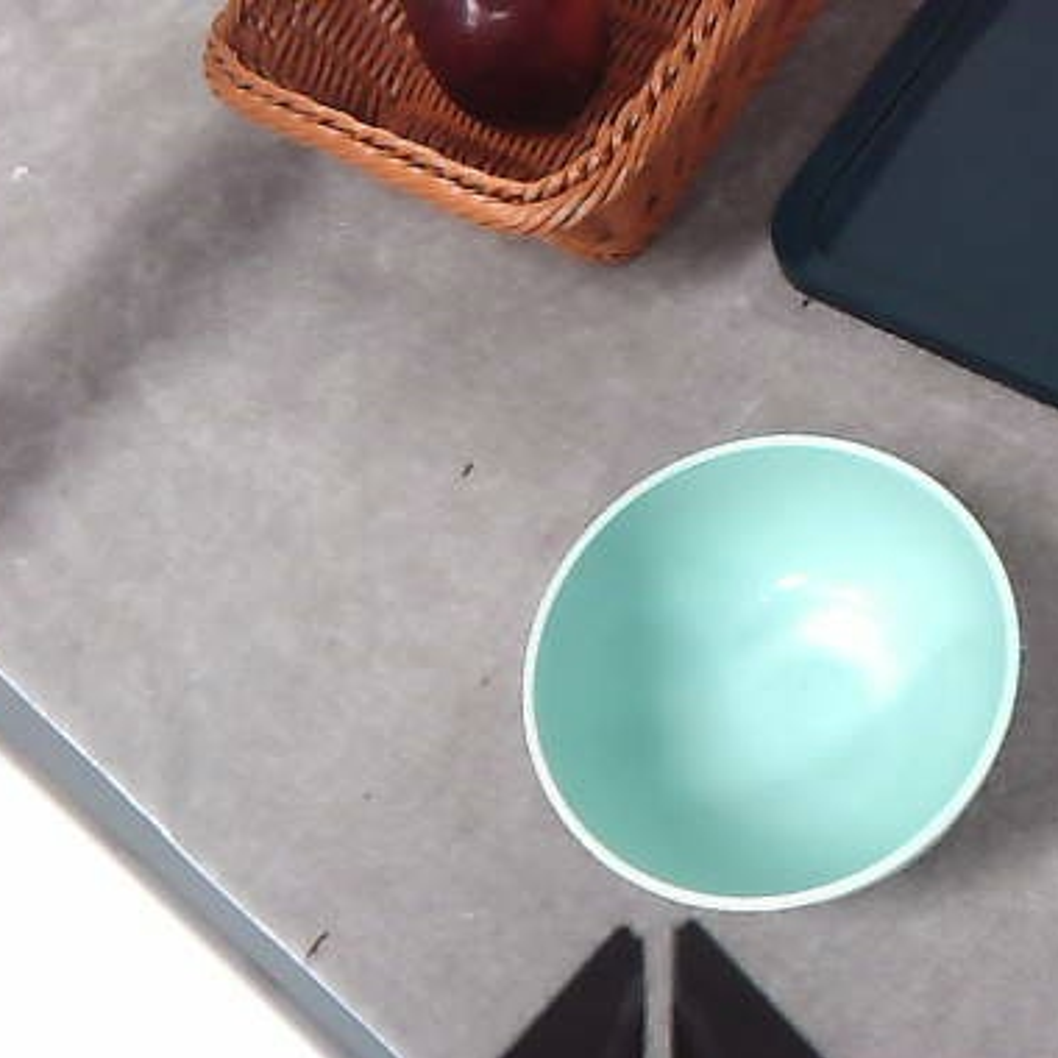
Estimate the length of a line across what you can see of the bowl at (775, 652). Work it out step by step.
Actual size ≈ 12.0 cm
Edge pixels: (524, 672), (1017, 672)
Apparent size = 1017 − 524 = 493 px
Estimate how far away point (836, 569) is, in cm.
34.6
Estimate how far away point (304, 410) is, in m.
0.450
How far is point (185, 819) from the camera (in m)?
0.403
